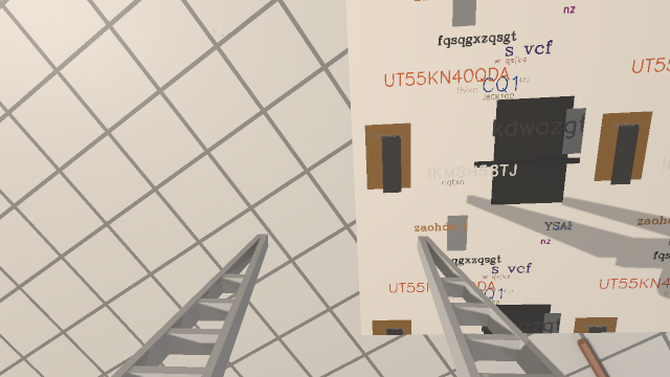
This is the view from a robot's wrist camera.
sideways and vertical correction to aim the gripper at pixel <400, 150>?
right: 1.3 inches, up: 0.1 inches
Is the pointing axis of your fingers within 2 inches of the sheet of paper @ <513, 159>? Write 1 for yes and 0 for no.
0
What tool-frame translation puts the tip on the hex key @ <590, 358>?
right: 6.6 inches, down: 5.4 inches, forward: 3.8 inches
Please find the distance between pixel <402, 138> and the gripper's fingertips.
about 4.7 inches
which way to nudge the arm for pixel <320, 274>, left or right
left
how far till the fingertips are even with the sheet of paper @ <513, 159>
about 4.4 inches
